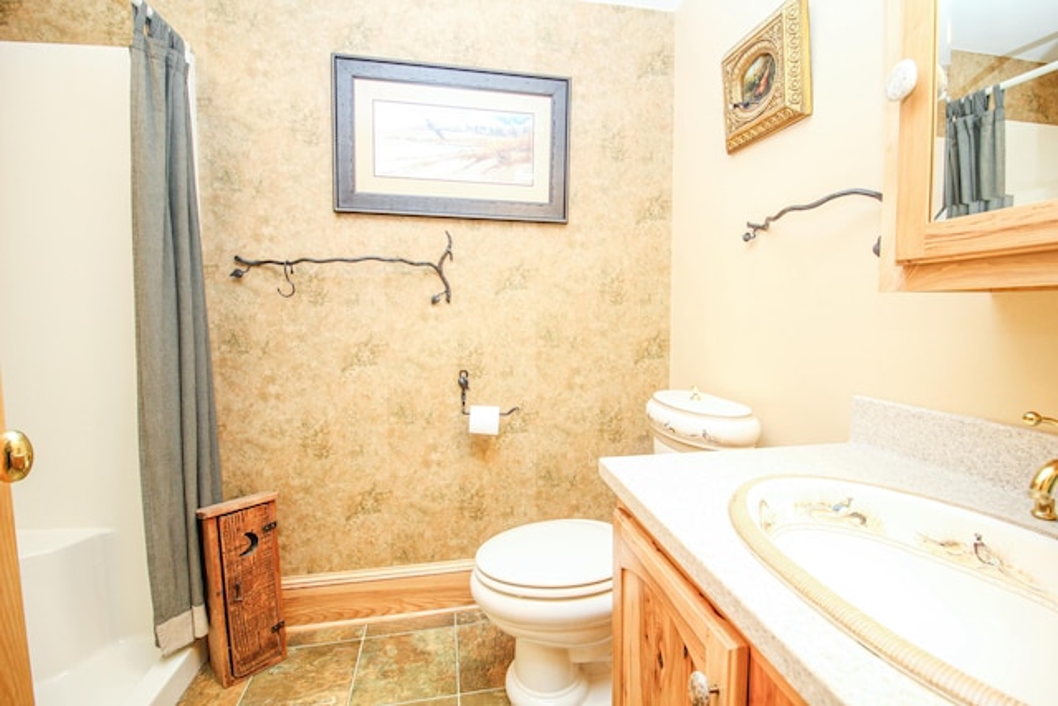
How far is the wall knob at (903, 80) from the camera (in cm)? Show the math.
Endpoints: (909, 58), (895, 102)
True span ≈ 6.4 cm
Span in the image = sqrt((909 - 895)^2 + (102 - 58)^2) = 46 px
Focal length ≈ 450 px
Depth = focal length * true span / span in the image = 450 * 6.4 / 46 = 62.6 cm
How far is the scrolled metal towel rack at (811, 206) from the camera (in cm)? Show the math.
Endpoints: (745, 224), (880, 238)
True span ≈ 34.2 cm
Span in the image = sqrt((880 - 745)^2 + (238 - 224)^2) = 136 px
Depth = focal length * true span / span in the image = 450 * 34.2 / 136 = 113.2 cm
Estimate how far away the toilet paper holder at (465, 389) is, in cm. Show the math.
Endpoints: (459, 370), (518, 411)
True span ≈ 27.3 cm
Span in the image = sqrt((518 - 459)^2 + (411 - 370)^2) = 72 px
Depth = focal length * true span / span in the image = 450 * 27.3 / 72 = 170.6 cm
